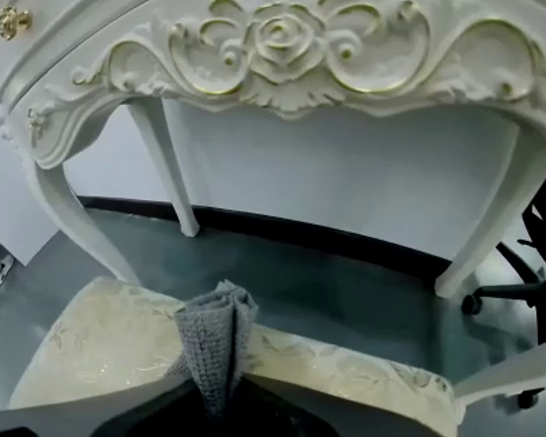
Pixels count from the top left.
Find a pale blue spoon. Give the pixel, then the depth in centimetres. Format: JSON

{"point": null, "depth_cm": null}

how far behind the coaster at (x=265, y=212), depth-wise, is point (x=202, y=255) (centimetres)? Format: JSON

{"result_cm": null}

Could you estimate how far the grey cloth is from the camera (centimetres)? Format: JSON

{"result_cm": 8.0}

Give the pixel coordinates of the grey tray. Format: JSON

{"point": null}

